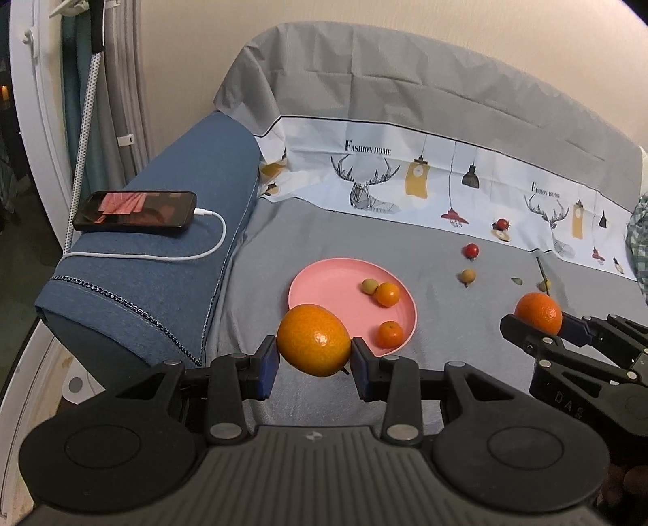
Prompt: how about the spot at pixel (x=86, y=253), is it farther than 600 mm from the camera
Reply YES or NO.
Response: NO

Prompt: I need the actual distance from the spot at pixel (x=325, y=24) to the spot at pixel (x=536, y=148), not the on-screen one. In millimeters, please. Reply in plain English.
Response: The distance of the spot at pixel (x=325, y=24) from the spot at pixel (x=536, y=148) is about 715 mm.

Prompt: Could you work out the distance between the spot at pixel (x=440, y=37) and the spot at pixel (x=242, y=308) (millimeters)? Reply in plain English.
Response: The distance from the spot at pixel (x=440, y=37) to the spot at pixel (x=242, y=308) is 890 mm.

